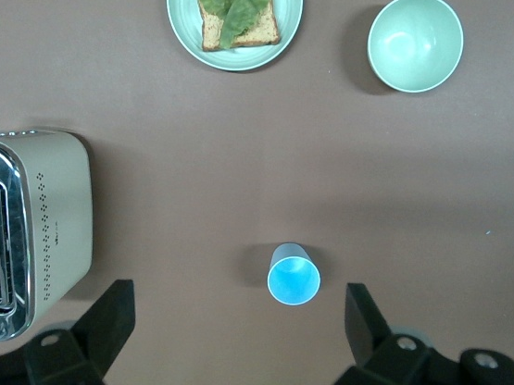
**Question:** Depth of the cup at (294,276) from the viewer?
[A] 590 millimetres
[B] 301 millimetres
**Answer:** A

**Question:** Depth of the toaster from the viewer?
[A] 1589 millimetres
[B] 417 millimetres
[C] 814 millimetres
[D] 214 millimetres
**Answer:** B

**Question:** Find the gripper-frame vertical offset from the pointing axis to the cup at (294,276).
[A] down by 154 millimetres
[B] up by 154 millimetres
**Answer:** A

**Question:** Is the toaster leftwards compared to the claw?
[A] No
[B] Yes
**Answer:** B

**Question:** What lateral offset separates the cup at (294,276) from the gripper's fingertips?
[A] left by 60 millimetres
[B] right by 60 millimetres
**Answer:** B

